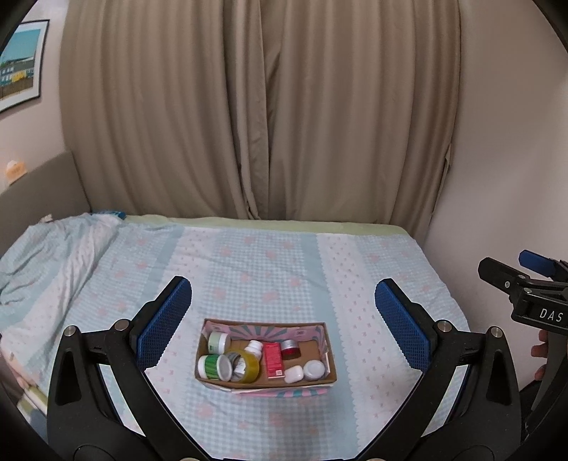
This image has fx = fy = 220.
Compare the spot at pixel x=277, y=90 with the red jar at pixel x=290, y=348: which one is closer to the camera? That would be the red jar at pixel x=290, y=348.
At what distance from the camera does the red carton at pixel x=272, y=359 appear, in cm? Approximately 49.3 centimeters.
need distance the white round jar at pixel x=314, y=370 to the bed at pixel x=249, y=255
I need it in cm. 52.5 centimeters
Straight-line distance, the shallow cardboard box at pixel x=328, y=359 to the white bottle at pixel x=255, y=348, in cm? They're about 20.2 centimeters apart.
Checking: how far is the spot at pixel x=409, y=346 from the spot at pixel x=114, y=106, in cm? About 126.9 centimeters.
